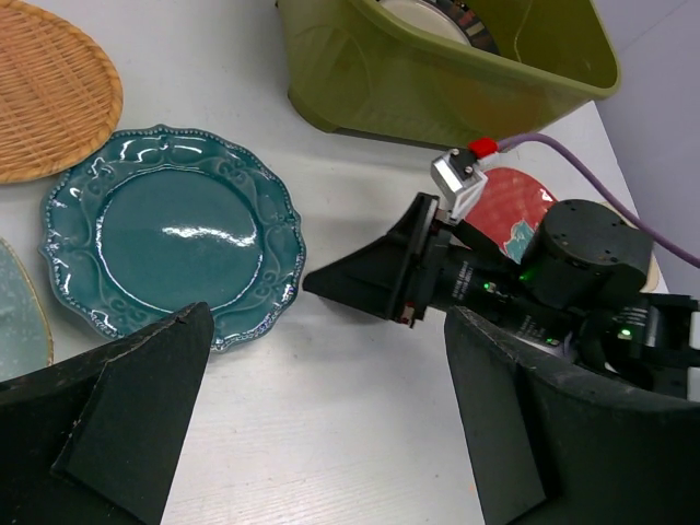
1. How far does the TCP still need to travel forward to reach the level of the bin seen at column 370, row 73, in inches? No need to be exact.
12 inches or so.
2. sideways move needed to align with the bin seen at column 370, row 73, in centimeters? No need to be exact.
Just about 3 centimeters to the right.
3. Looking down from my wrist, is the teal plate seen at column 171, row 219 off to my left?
yes
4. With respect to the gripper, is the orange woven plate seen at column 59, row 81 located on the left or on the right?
Hmm, left.
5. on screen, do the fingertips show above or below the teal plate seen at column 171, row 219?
The fingertips appear below the teal plate seen at column 171, row 219 in the camera image.
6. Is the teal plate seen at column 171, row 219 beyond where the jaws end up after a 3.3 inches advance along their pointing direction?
yes
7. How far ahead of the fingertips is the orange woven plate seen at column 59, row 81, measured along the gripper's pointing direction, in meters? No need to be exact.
Close to 0.26 meters.
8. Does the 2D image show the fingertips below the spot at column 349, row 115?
Yes.
